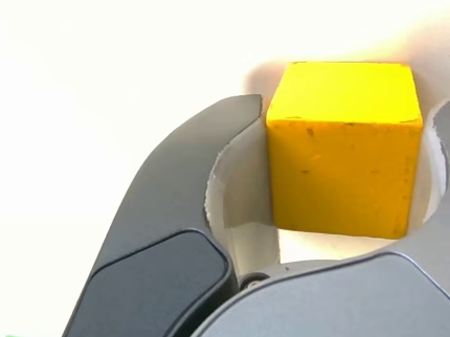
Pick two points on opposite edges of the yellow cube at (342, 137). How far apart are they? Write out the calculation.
Actual size ≈ 5.2 cm
Endpoints: (335, 232), (349, 63)
Apparent size = sqrt((349 - 335)^2 + (232 - 63)^2) = 170 px
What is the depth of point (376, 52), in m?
0.129
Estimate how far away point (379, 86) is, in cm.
11.5
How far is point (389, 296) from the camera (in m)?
0.057
